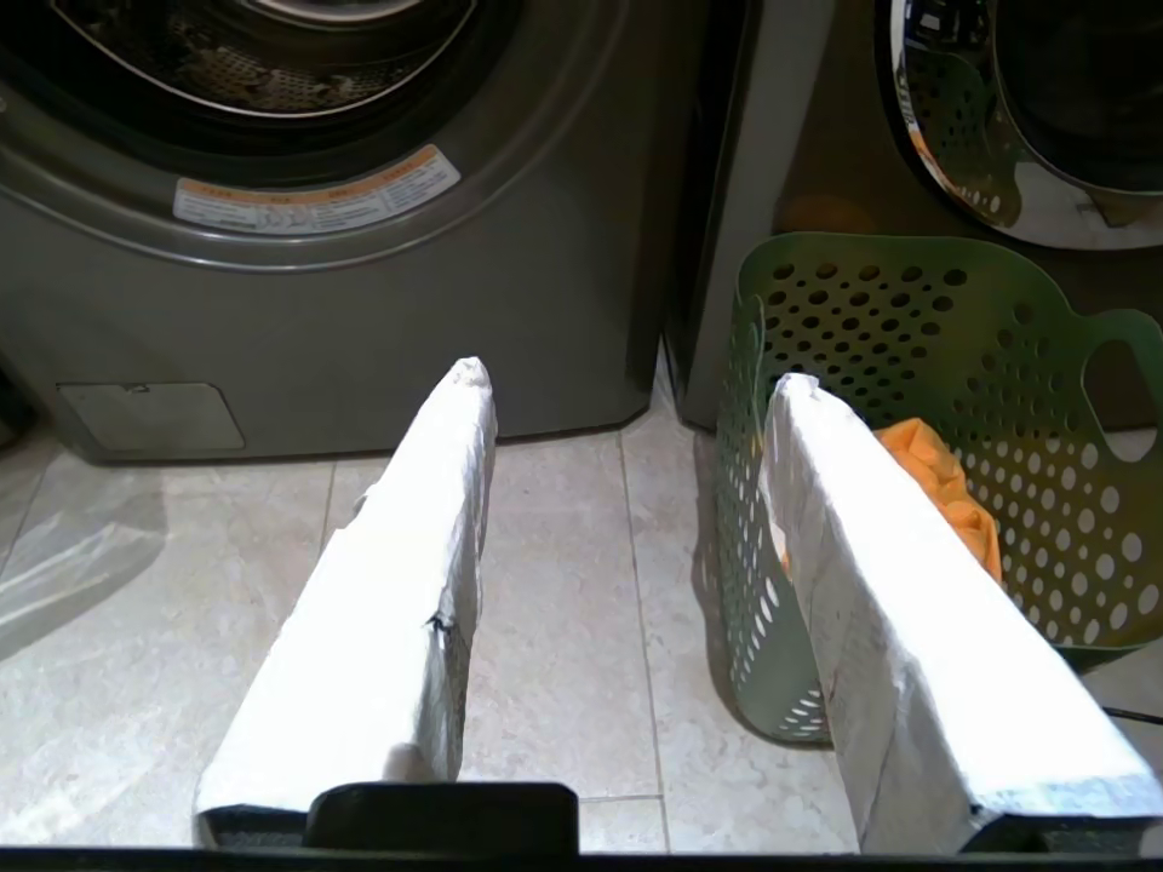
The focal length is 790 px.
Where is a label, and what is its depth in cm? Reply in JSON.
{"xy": [325, 210], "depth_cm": 64.8}
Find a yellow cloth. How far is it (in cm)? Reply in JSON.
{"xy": [912, 440], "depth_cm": 73.3}
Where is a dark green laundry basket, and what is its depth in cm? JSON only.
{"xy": [933, 331], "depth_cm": 75.3}
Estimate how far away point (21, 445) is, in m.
0.910
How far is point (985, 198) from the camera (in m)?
0.645
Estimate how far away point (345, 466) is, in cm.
89.9
